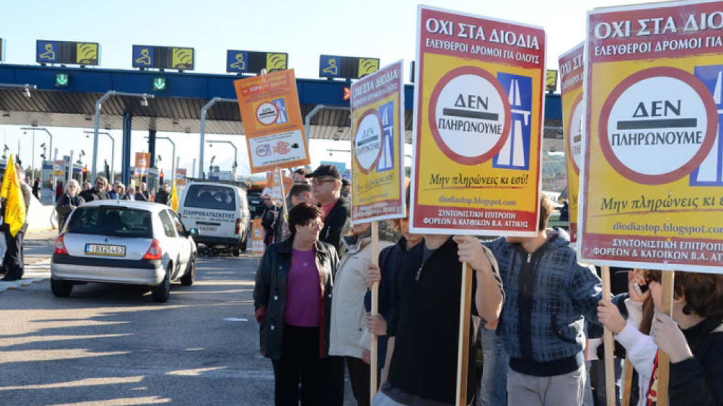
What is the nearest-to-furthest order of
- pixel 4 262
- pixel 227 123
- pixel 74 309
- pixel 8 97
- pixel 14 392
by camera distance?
pixel 14 392 → pixel 74 309 → pixel 4 262 → pixel 8 97 → pixel 227 123

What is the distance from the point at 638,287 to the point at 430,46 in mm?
1629

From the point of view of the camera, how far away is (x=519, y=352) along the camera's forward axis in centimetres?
416

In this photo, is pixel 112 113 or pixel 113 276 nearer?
pixel 113 276

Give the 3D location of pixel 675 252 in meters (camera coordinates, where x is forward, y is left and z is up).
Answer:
(3.00, -1.22, -0.19)

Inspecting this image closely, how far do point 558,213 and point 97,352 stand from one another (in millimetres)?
8897

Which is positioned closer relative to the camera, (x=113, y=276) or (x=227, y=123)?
(x=113, y=276)

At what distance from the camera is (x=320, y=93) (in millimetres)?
36063

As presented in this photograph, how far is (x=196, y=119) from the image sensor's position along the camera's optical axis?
45051 millimetres

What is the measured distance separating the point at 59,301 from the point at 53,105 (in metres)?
32.7

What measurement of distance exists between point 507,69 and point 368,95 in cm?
116

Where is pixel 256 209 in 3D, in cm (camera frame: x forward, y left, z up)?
(3798, 517, -34)

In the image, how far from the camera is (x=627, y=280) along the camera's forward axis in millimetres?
5761

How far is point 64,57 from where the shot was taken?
124 ft

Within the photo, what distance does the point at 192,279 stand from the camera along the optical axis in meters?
14.8

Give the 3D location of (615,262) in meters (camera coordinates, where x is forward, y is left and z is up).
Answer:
(3.11, -1.02, -0.24)

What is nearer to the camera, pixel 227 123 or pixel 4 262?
pixel 4 262

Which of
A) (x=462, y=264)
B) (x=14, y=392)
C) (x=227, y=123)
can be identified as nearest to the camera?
(x=462, y=264)

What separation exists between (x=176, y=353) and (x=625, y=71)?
21.9ft

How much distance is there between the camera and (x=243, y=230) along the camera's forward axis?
22.3 metres

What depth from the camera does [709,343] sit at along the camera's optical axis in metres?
2.87

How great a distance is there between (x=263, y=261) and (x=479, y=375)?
179cm

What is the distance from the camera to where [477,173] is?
3.81 meters
